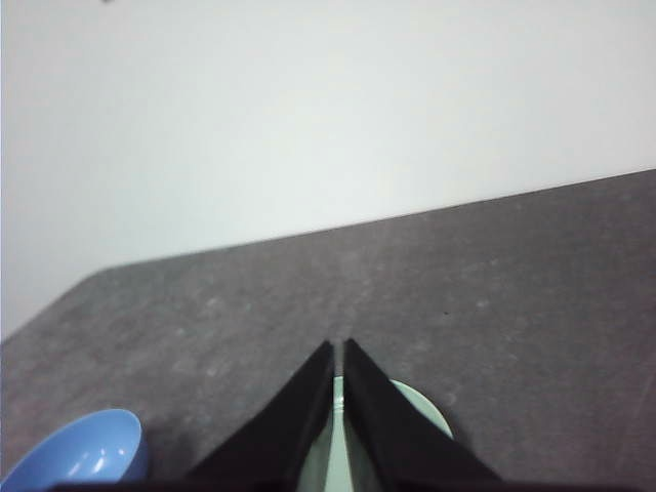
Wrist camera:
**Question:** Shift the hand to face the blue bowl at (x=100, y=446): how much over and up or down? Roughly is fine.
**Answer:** 0.24 m to the left, 0.28 m down

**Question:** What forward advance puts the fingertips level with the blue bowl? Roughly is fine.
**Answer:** 0.26 m

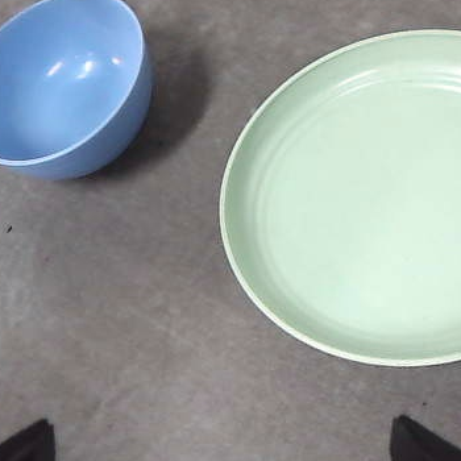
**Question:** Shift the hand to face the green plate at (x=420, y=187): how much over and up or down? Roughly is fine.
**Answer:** 0.11 m to the right, 0.01 m up

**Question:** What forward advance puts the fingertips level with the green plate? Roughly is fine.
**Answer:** 0.23 m

